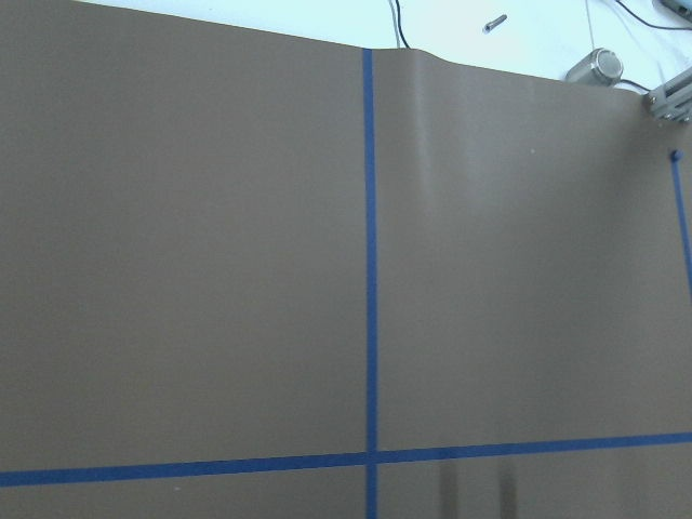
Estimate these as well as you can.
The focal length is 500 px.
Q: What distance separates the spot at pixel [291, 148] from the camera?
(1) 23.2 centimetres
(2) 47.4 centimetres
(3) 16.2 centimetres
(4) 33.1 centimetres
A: 2
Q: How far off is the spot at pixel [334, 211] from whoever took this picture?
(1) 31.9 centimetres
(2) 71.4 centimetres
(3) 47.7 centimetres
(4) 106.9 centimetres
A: 3
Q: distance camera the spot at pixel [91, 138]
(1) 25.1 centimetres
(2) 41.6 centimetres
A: 2
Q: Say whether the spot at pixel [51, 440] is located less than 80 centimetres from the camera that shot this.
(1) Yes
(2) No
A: 1
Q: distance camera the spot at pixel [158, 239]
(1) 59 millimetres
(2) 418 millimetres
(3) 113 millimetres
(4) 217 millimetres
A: 2
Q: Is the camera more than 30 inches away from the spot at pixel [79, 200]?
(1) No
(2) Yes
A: 1
